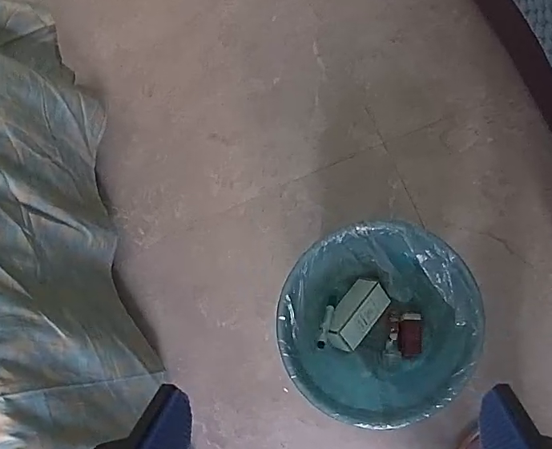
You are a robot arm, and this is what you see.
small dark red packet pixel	[408, 335]
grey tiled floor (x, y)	[254, 113]
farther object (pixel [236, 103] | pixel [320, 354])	pixel [236, 103]
